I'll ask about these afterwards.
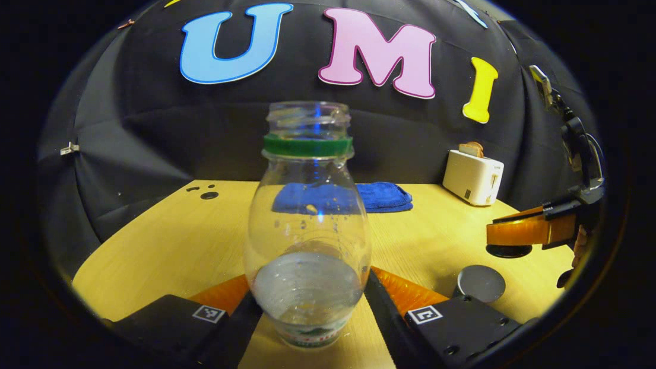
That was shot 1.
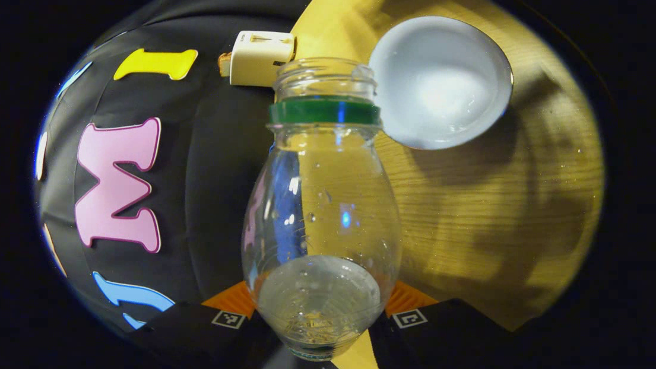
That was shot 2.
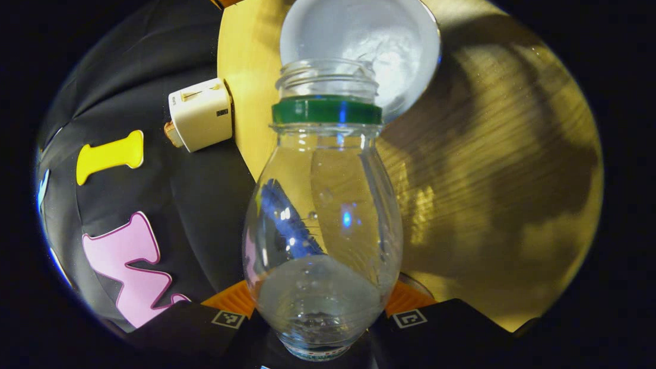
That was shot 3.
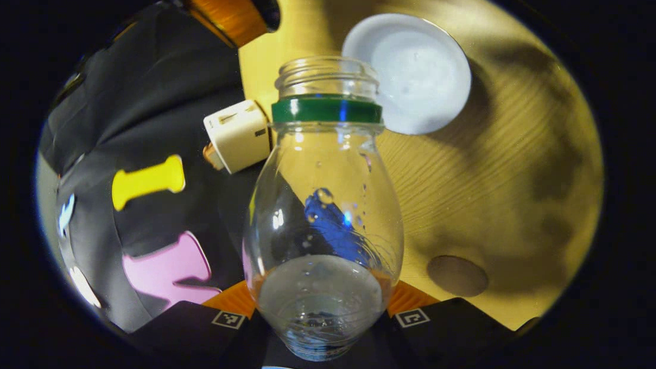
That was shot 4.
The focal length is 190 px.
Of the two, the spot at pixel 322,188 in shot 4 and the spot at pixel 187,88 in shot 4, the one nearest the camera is the spot at pixel 322,188 in shot 4.
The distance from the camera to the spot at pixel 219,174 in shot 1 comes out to 52 centimetres.
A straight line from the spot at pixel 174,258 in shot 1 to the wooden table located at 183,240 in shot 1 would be 6 centimetres long.
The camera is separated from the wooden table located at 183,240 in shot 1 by 26 centimetres.
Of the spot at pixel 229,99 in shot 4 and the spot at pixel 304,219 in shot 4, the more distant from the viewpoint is the spot at pixel 229,99 in shot 4.
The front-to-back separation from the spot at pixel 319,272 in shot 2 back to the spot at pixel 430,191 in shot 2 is 7 centimetres.
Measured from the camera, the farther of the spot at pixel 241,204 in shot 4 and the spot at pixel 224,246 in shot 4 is the spot at pixel 241,204 in shot 4.
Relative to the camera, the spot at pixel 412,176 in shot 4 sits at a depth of 17 centimetres.
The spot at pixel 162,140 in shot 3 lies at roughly 41 centimetres from the camera.
